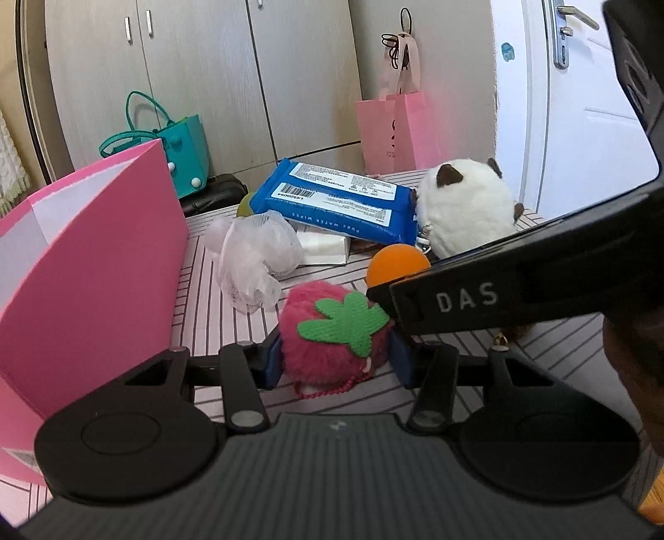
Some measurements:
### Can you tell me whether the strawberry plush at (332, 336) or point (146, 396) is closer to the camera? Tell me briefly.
Point (146, 396) is the nearer one.

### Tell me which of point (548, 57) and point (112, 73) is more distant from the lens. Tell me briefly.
Point (112, 73), I'd say.

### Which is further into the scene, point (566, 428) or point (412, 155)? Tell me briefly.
That would be point (412, 155).

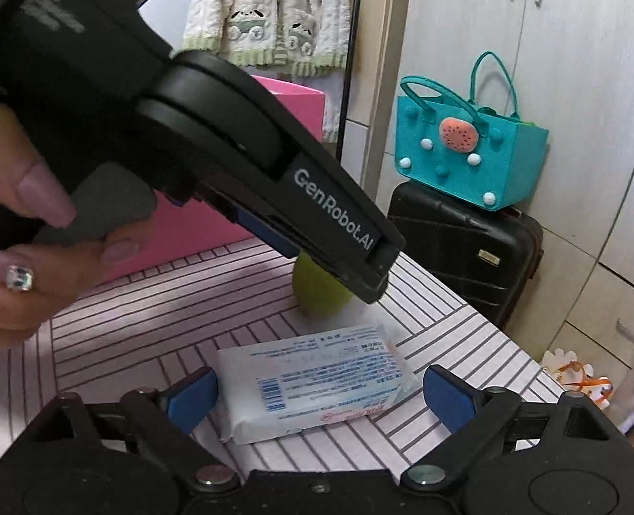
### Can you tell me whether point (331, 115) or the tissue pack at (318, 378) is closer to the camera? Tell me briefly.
The tissue pack at (318, 378) is the nearer one.

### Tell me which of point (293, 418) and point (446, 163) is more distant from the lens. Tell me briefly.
Point (446, 163), I'd say.

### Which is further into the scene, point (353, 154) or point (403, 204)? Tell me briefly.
That would be point (353, 154).

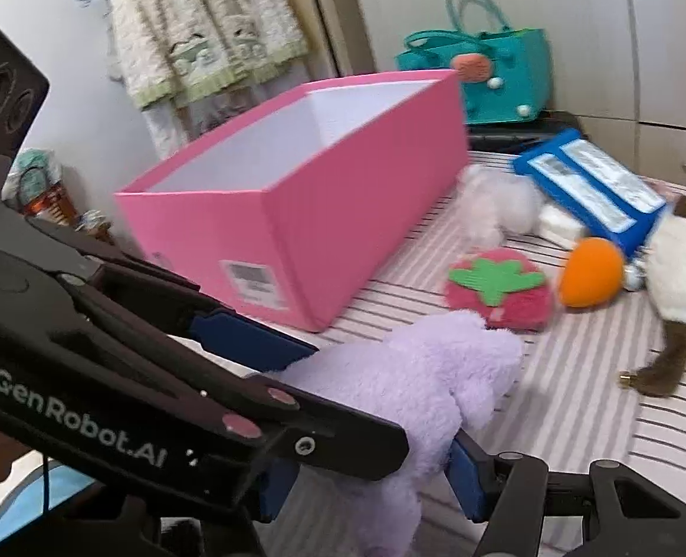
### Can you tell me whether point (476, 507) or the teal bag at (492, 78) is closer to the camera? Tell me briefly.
Point (476, 507) is the nearer one.

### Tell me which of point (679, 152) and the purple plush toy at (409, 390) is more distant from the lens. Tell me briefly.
Point (679, 152), I'd say.

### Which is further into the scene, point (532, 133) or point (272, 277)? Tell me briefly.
That would be point (532, 133).

